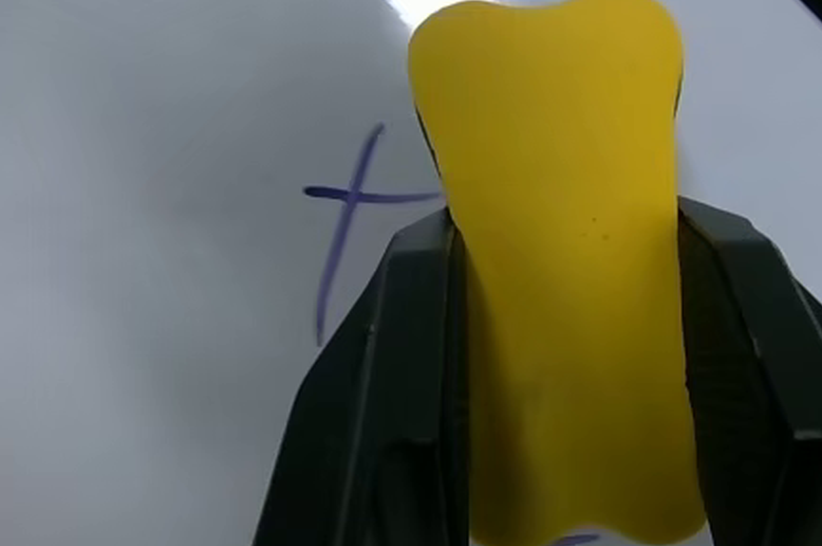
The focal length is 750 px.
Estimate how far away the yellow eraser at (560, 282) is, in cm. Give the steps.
Real size ≈ 6.2 cm
Edge pixels: (542, 8), (577, 525)
Size in the image = √((577 − 542)² + (525 − 8)²) = 518 px
Distance from the camera = focal length × real size / size in the image = 750 × 6.2 / 518 = 9.0 cm
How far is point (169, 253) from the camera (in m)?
0.140
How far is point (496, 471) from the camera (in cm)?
8.7
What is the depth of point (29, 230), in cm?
14.3
